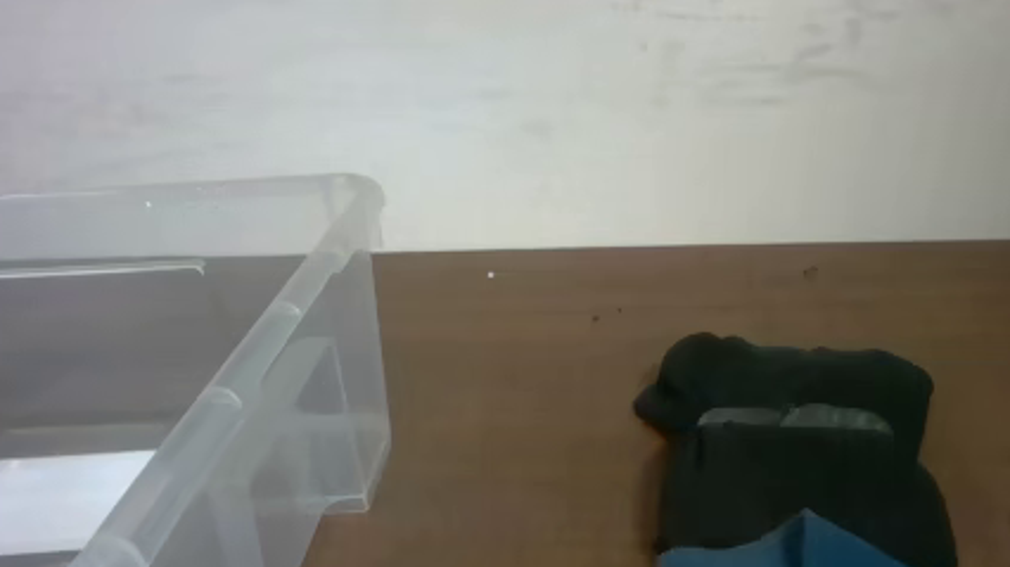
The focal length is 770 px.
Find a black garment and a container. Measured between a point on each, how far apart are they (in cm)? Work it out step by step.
Black garment: pixel (721, 373), depth ≈ 40.3 cm
Container: pixel (122, 397), depth ≈ 43.5 cm
Offset in the image plane ≈ 33.7 cm
Depth offset = 43.5 − 40.3 = 3.2 cm
Distance = √(offset in the image plane² + depth offset²) = √(33.7² + 3.2²) = 33.9 cm
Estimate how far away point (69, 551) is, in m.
0.342
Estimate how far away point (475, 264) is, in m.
0.612
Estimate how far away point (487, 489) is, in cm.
37.8
